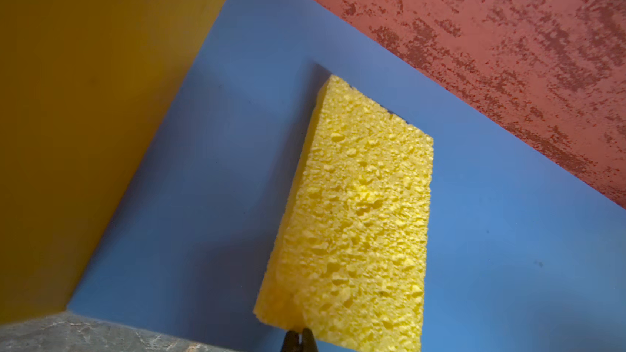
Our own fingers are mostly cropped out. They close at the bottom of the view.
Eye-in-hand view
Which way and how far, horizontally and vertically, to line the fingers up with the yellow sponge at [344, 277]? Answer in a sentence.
I'd say 0.8 inches to the right and 0.5 inches up.
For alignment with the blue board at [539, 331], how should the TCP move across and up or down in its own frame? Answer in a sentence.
To center the blue board at [539, 331] on the tool axis, the gripper moves 6.4 inches to the right and 2.4 inches down.
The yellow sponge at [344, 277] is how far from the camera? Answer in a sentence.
The yellow sponge at [344, 277] sits about 4.2 inches away.
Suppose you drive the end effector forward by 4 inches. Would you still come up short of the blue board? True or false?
false
